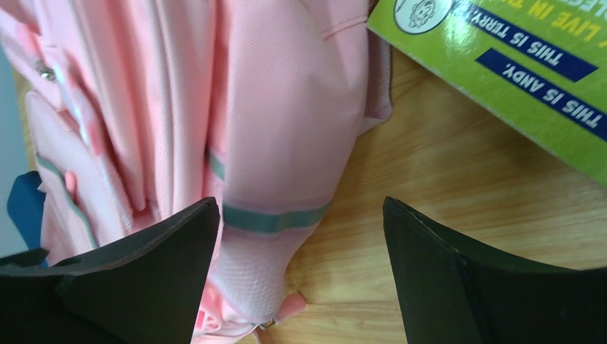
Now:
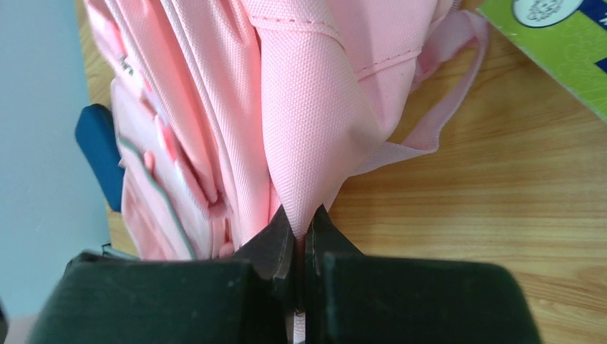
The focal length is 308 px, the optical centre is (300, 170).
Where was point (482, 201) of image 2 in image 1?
hidden
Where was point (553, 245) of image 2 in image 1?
hidden
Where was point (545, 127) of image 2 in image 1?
[459, 135]
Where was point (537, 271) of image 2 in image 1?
hidden
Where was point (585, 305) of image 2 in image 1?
hidden
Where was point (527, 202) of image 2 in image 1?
[459, 215]
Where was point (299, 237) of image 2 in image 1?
on the gripper
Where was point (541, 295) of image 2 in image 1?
hidden
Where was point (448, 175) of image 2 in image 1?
[380, 198]
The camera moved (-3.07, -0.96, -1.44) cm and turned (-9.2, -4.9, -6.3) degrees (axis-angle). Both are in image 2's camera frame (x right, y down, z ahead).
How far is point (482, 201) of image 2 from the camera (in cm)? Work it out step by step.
Same point in image 1: hidden, so can't triangulate
Estimated depth ~ 18.1 cm
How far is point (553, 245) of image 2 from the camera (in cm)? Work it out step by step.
Same point in image 1: hidden, so can't triangulate
Estimated depth ~ 16.0 cm
